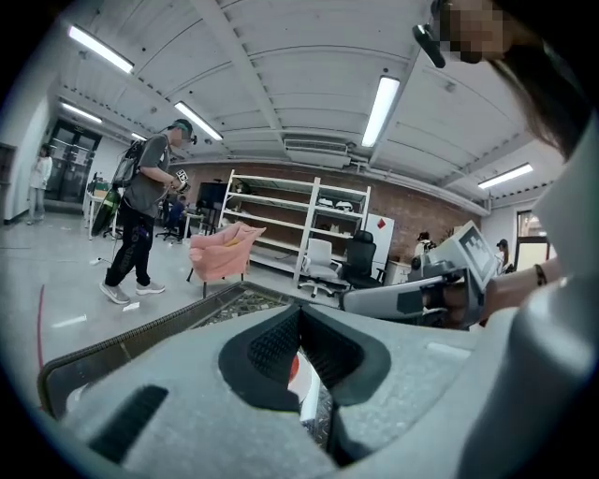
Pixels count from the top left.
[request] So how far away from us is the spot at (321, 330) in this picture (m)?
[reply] 0.093m
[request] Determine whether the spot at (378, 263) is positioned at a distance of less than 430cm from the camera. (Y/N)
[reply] Y
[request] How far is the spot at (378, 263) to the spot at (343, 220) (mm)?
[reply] 1248mm
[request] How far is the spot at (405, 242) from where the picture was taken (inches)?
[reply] 116.0in
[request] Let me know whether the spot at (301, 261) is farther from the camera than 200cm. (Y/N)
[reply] Y
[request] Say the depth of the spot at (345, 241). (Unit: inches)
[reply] 121.3in
